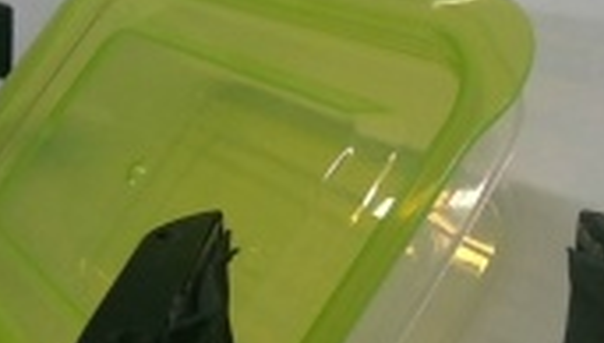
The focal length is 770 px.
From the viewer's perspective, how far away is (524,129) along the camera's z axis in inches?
7.05

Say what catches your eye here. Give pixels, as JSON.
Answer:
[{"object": "container", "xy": [203, 139]}]

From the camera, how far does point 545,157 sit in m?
0.17

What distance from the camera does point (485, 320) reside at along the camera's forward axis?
0.524 ft

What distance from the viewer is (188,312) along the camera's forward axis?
0.268 feet

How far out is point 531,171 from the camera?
173mm

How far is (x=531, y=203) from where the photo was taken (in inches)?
6.63

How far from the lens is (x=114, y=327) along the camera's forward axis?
75 millimetres

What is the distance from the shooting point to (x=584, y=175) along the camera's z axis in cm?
16.4
